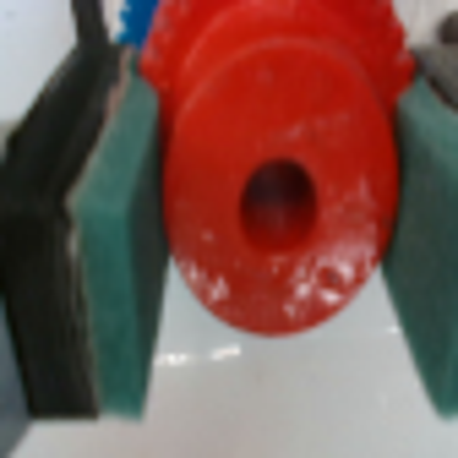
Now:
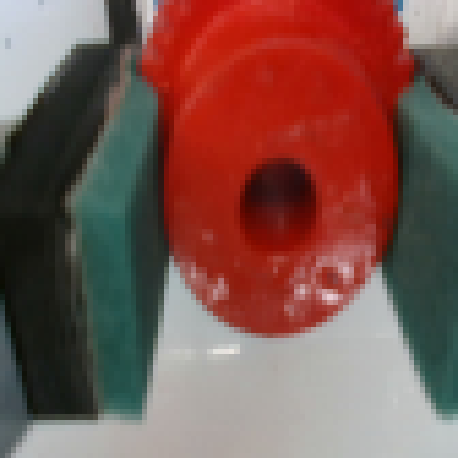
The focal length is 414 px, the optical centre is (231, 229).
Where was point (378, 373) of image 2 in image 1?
[386, 372]
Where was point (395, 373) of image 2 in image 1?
[402, 372]
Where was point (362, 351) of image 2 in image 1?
[370, 350]
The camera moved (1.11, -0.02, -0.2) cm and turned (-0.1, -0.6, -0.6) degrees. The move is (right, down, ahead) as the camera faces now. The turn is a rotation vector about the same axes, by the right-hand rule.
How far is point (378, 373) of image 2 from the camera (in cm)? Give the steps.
In image 1: (386, 372)
Lens distortion: too large to triangulate
Depth by eye: about 40.7 cm
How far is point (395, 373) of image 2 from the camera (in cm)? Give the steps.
In image 1: (402, 372)
Lens distortion: too large to triangulate
Depth by eye: about 40.7 cm
